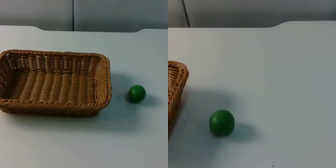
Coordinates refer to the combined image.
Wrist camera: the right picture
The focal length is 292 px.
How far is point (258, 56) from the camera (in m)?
0.66
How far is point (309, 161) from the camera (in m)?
0.47
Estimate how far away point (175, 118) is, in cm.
54.7
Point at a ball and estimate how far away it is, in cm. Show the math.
Pixel: (222, 122)
Opposite edges: (222, 109), (222, 137)
Size in pixels = 137 - 109 = 28 px
True size: about 4.7 cm
Distance from the camera = focal length * true size / size in pixels = 292 * 4.7 / 28 = 49.0 cm
